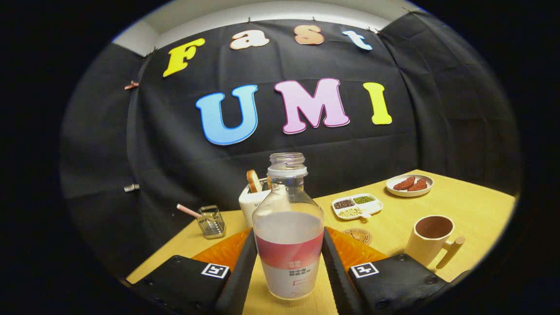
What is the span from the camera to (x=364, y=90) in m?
0.758

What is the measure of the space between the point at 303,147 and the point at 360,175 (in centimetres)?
35.8

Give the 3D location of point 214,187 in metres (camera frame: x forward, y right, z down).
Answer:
(0.695, -0.310, 0.158)

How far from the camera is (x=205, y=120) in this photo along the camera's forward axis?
0.685 meters

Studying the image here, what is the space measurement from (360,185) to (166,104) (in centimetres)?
116.7

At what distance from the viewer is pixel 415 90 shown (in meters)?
0.731

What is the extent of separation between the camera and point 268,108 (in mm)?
711

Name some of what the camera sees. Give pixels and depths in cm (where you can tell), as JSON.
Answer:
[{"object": "cup", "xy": [430, 242]}, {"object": "uncapped juice bottle", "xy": [288, 234], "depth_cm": 10.3}, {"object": "coaster", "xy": [359, 235], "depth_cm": 33.7}, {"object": "table", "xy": [464, 210]}]

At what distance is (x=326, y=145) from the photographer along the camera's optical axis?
0.739m

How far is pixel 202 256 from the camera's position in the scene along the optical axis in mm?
82

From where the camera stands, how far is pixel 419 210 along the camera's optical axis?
31.9 centimetres

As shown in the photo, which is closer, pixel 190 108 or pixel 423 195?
pixel 423 195

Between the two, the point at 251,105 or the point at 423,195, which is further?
the point at 251,105

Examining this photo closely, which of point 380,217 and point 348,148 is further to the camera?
point 348,148

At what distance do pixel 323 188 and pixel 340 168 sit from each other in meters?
0.142

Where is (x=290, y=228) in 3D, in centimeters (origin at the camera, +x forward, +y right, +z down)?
(10.4, 0.6, 5.9)

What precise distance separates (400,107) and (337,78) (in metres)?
0.492

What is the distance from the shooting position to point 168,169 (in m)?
0.667
